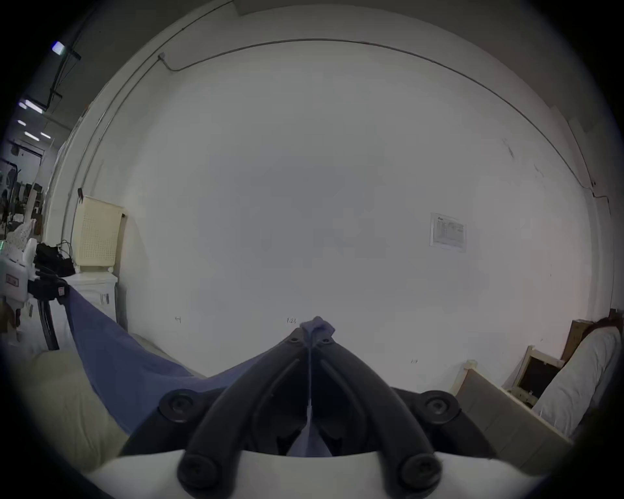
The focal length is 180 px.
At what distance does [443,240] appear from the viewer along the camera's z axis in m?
0.73

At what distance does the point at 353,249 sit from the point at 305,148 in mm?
539

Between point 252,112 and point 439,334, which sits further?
point 252,112

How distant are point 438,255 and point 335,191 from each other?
56.7cm

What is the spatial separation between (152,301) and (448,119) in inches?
86.90

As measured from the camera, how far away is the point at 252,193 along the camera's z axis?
817mm

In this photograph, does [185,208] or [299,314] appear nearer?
[299,314]

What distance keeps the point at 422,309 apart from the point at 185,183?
4.604 ft

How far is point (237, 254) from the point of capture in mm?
799

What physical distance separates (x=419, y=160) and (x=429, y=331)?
84.2 centimetres

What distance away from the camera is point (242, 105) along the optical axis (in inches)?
34.34

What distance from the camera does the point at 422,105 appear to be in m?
0.80

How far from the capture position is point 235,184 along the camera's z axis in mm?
829

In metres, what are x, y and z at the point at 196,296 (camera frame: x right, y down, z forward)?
(-0.590, 0.235, 0.804)

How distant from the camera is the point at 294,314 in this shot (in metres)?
0.76

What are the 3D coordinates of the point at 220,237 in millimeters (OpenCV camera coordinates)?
(-439, -58, 813)

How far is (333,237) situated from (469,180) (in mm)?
858

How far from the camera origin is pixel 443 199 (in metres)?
0.75

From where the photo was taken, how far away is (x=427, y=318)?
70.8 centimetres

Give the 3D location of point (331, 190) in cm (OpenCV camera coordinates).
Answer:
(8.7, -26.4, 79.1)
